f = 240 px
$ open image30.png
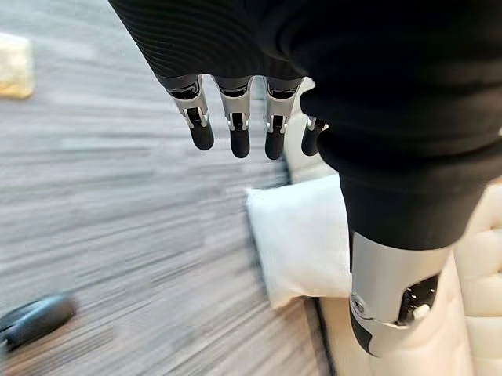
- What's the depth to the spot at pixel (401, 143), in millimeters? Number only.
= 49
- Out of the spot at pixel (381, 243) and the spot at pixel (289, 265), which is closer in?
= spot at pixel (381, 243)
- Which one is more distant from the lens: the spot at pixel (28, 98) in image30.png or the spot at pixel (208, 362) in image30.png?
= spot at pixel (208, 362) in image30.png
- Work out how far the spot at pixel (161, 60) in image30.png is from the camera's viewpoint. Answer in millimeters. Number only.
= 85
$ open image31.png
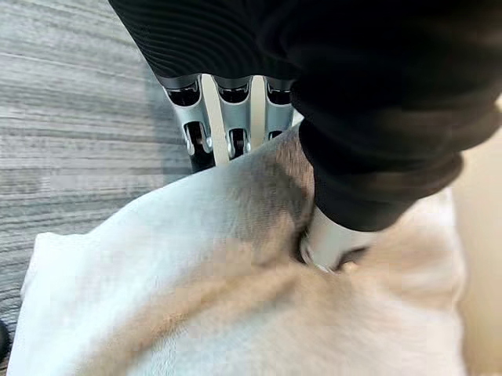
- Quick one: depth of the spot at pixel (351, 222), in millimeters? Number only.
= 68
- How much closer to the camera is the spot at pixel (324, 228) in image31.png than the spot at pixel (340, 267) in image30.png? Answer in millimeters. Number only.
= 584
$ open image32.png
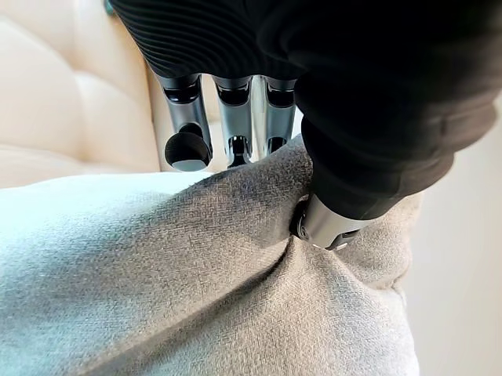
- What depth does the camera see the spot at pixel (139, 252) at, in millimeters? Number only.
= 90
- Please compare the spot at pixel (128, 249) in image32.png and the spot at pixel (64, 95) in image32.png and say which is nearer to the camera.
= spot at pixel (128, 249) in image32.png
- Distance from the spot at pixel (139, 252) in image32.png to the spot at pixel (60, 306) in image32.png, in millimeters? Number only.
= 40
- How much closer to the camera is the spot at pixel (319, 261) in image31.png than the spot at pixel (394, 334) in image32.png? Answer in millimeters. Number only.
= 28
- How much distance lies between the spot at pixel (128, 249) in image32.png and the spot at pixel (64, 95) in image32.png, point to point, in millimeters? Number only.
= 501
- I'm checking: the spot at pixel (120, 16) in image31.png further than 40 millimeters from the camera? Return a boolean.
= True
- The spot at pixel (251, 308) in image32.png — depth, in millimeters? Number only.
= 94
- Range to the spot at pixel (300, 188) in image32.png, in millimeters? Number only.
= 87
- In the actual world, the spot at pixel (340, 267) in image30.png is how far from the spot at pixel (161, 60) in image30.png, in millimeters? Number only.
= 669
